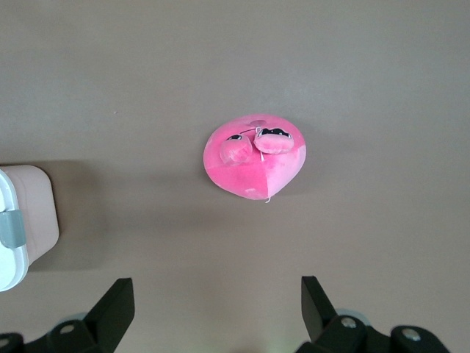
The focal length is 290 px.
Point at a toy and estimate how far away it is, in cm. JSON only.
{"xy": [255, 156], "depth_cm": 43.9}
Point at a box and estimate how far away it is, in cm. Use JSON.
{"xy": [26, 221], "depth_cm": 51.5}
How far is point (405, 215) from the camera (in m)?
0.60
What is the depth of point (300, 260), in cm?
62.8
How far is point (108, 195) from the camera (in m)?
0.62
